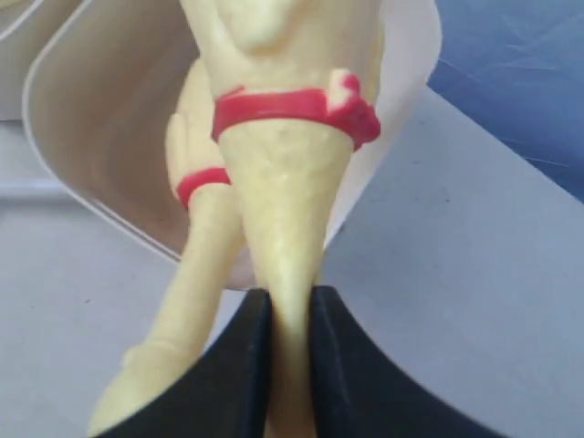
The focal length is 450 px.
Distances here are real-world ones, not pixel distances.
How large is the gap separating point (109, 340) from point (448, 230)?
1.080ft

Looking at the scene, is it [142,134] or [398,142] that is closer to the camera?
[142,134]

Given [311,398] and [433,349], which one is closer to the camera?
[311,398]

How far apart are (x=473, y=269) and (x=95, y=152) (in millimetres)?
371

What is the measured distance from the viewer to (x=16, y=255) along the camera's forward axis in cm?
34.1

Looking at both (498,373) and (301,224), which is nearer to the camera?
(301,224)

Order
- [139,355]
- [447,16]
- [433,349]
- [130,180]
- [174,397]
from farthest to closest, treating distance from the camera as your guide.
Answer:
[447,16] > [433,349] > [130,180] > [139,355] > [174,397]

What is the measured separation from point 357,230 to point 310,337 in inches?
12.81

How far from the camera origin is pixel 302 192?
4.84 inches

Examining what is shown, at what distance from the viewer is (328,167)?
0.127 meters

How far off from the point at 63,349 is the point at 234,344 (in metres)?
0.314

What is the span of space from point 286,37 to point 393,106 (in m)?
0.184

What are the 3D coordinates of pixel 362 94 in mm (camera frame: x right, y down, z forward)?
(22, -32, 138)

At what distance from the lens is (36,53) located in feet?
0.797

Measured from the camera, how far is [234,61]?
12.8cm

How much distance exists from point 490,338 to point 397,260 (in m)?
0.128

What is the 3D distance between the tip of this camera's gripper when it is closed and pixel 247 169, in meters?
0.043

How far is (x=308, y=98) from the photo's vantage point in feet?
0.411

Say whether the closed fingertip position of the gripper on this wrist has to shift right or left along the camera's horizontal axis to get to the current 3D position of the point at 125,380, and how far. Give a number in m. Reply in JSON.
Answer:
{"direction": "left", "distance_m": 0.063}

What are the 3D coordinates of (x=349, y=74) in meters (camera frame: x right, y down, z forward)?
(0.018, -0.037, 0.134)

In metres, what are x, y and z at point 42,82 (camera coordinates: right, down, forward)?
(-0.129, -0.061, 0.235)

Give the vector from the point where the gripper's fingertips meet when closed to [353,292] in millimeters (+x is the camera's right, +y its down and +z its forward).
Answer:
(59, 55, 299)

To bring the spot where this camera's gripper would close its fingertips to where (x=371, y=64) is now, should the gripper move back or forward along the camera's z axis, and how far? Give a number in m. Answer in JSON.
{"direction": "forward", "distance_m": 0.026}

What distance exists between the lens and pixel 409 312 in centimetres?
43.3

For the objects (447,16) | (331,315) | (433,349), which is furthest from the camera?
(447,16)

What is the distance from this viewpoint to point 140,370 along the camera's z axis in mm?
175

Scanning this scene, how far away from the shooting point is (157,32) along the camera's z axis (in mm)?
319
